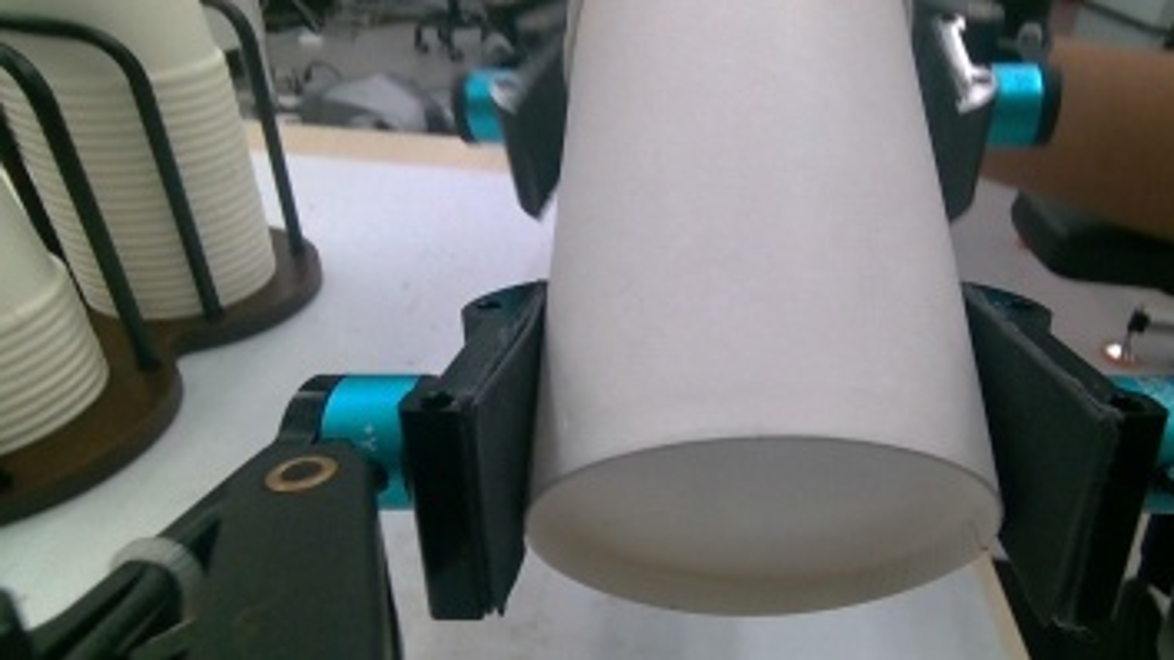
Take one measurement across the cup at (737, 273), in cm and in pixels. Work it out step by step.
True size ≈ 5.1 cm
Edge pixels: (552, 273), (956, 273)
Size in pixels = 956 − 552 = 404 px
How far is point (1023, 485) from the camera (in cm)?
8.3
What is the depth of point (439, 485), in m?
0.075
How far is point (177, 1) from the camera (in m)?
0.268
